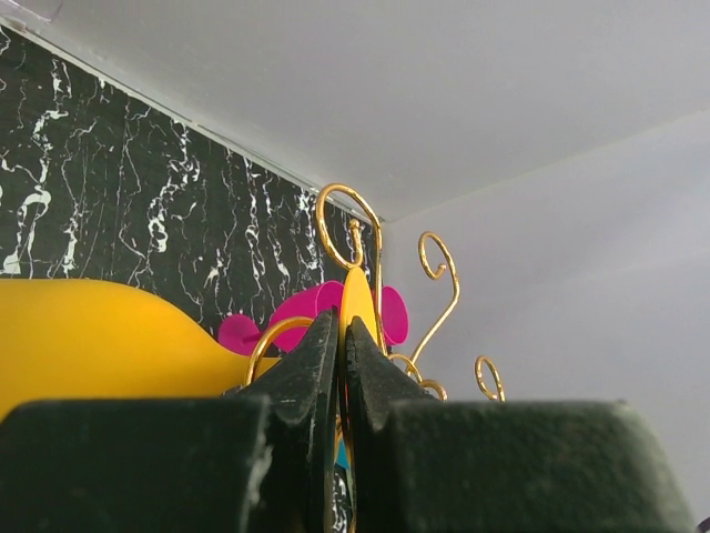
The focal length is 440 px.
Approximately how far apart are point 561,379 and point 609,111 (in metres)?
0.461

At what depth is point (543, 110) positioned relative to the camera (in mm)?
713

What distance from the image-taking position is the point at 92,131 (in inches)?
19.10

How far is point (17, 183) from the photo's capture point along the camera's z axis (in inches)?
16.00

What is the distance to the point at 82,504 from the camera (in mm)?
29

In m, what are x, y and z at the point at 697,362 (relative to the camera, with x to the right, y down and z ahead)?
(0.520, 0.138, 0.637)

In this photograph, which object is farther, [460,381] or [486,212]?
[486,212]

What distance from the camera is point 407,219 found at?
1026 millimetres

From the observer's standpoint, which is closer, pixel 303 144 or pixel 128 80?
pixel 128 80

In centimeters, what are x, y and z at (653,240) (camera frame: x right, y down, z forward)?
(50.8, -4.8, 71.1)

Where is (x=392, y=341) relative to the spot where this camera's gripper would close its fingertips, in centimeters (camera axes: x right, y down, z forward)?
(6.4, 8.0, 45.0)

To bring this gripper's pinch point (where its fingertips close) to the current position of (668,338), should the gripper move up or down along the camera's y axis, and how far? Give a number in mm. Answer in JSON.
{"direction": "down", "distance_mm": 87}

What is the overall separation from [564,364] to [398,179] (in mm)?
460

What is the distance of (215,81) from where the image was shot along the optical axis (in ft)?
1.916

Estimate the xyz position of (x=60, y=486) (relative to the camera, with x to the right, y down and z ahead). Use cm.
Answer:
(-2.0, 1.5, 3.0)

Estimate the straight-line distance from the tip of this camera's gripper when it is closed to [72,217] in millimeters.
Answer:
410

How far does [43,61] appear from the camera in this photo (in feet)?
1.513

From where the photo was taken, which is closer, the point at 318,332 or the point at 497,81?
the point at 318,332

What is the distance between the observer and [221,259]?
1.939 feet

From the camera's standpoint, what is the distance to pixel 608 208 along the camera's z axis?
0.767 m

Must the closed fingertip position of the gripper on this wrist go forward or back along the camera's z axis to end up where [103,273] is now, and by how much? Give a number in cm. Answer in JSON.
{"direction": "forward", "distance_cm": 30.2}

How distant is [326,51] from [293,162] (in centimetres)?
24.2

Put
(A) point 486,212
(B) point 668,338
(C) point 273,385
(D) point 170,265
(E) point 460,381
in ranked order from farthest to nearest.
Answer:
(A) point 486,212, (E) point 460,381, (B) point 668,338, (D) point 170,265, (C) point 273,385

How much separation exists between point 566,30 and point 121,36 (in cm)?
56.2

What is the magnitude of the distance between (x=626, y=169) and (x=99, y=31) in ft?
2.738

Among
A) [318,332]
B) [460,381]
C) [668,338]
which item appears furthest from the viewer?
[460,381]

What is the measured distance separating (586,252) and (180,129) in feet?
2.295
